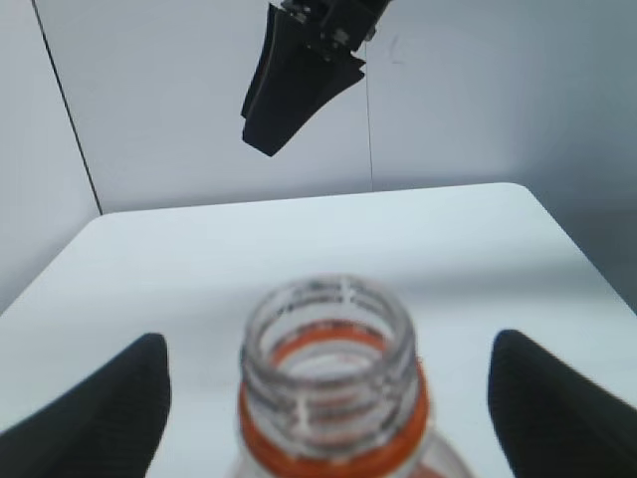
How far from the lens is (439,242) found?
577mm

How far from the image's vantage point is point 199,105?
703mm

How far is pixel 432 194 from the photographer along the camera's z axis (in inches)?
27.22

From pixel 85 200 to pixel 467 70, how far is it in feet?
1.913

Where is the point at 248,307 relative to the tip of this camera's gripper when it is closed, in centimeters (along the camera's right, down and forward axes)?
(-7.5, 5.2, 38.4)

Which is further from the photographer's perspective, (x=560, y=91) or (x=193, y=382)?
(x=560, y=91)

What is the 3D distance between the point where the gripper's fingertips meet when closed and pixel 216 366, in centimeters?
33.8

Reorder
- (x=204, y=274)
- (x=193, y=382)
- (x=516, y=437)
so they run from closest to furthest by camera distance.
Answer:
(x=516, y=437)
(x=193, y=382)
(x=204, y=274)

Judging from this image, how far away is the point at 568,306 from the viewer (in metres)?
0.452

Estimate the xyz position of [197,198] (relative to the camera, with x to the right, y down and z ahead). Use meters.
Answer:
(-0.189, -0.038, 0.767)

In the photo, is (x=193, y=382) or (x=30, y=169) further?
(x=30, y=169)

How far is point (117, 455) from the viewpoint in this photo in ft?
0.305

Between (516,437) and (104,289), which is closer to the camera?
(516,437)

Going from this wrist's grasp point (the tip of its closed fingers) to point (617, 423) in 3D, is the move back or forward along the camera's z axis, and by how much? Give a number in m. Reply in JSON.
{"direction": "back", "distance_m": 0.042}

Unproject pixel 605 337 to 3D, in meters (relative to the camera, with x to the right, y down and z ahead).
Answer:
(0.239, 0.095, 0.412)

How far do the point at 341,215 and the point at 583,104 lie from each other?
14.59 inches

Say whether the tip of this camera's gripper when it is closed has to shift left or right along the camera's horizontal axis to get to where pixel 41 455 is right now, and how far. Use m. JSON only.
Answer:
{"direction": "left", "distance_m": 0.043}

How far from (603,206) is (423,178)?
10.95 inches

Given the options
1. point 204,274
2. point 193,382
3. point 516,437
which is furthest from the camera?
point 204,274

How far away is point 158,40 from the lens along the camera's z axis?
66.6 centimetres

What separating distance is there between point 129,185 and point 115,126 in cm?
9.2

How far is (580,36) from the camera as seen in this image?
646mm

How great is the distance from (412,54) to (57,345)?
0.546m

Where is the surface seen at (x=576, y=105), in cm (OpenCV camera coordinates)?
(35.9, -16.4, 68.7)

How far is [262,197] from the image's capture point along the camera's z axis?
76.5 centimetres

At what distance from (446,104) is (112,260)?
1.623 ft

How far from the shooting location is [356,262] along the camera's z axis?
0.558m
